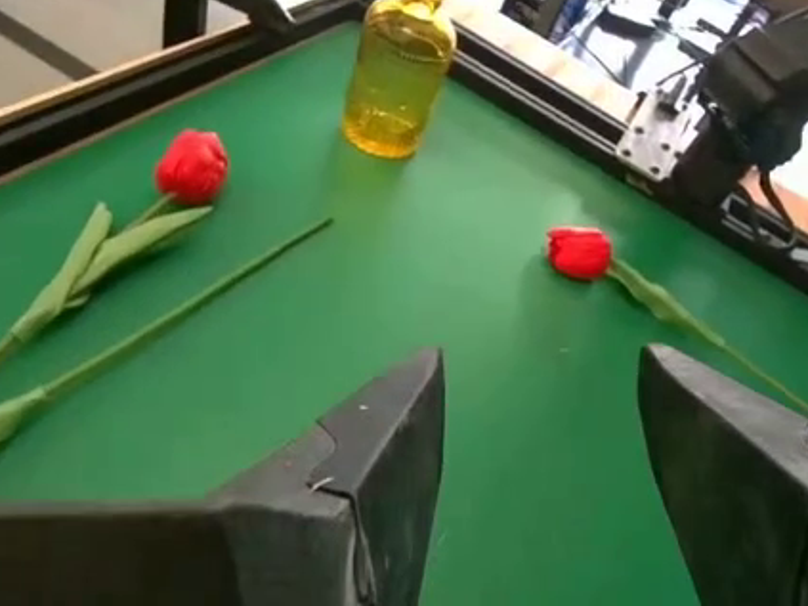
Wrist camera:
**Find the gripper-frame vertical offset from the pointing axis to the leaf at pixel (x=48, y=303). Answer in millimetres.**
57 down

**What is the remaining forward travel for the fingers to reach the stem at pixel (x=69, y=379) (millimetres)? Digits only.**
141

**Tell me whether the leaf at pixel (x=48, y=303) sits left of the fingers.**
yep

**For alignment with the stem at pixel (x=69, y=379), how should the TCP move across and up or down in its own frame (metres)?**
0.195 to the left; 0.083 down

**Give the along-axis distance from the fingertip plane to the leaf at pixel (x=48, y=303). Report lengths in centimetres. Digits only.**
16.4

